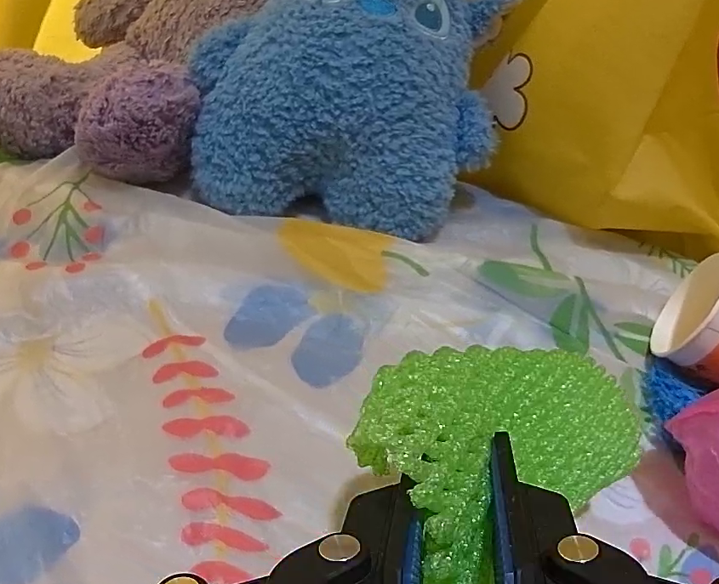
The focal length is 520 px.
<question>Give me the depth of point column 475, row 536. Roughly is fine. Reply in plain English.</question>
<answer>10 cm.</answer>
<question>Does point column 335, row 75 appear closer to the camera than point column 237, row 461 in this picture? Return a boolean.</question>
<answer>false</answer>
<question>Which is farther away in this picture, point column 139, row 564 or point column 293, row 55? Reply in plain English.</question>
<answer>point column 293, row 55</answer>
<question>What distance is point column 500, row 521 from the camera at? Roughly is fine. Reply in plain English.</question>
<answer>The depth is 8 cm.</answer>
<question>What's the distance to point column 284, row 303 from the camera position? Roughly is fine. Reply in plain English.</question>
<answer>Maybe 25 cm.</answer>
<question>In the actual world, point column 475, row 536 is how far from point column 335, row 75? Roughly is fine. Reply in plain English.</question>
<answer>Close to 25 cm.</answer>
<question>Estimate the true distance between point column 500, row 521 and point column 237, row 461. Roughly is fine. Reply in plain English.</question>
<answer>Estimated: 12 cm.</answer>
